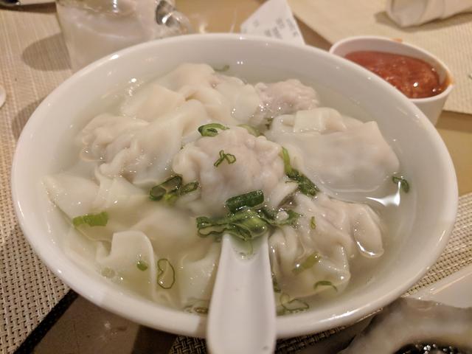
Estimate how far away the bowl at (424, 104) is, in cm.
25.7
